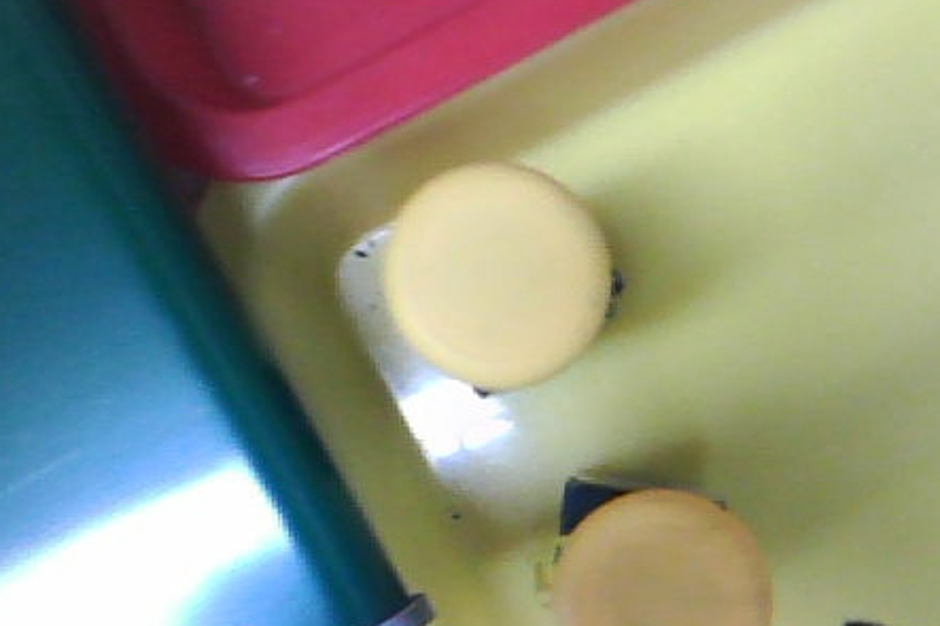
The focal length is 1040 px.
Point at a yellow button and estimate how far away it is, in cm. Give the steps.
Pixel: (495, 257)
Edge pixels: (415, 193), (576, 353)
Apparent size = √((576 − 415)² + (353 − 193)²) = 227 px
True size ≈ 3.9 cm
Depth = focal length × true size / apparent size = 1040 × 3.9 / 227 = 17.9 cm
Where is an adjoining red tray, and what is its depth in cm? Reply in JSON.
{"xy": [259, 54], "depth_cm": 25.2}
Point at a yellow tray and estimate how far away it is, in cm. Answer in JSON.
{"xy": [909, 187], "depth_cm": 25.2}
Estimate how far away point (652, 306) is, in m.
0.254
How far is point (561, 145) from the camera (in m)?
0.253
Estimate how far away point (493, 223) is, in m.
0.177
